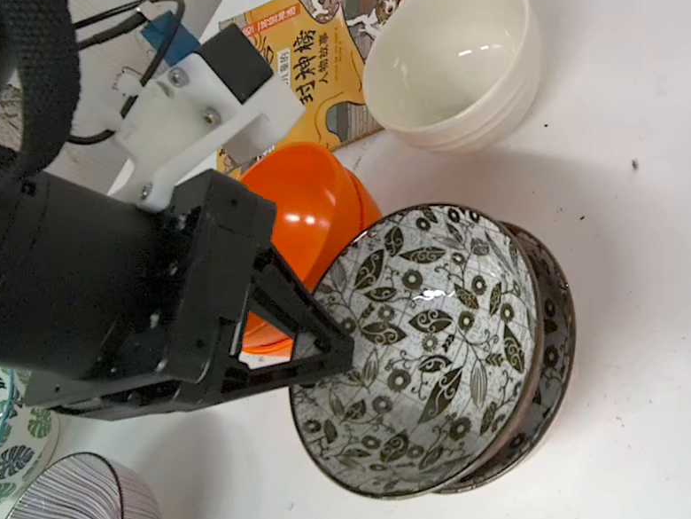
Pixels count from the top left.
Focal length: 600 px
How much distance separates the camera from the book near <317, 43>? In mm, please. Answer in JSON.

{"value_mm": 528}

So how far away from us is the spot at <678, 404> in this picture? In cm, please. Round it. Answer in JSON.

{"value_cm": 25}

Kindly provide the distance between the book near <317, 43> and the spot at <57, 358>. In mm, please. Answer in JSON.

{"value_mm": 374}

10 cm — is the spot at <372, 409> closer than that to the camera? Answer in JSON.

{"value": false}

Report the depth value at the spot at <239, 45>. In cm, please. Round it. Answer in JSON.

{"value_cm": 27}

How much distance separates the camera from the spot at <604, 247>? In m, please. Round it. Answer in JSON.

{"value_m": 0.30}

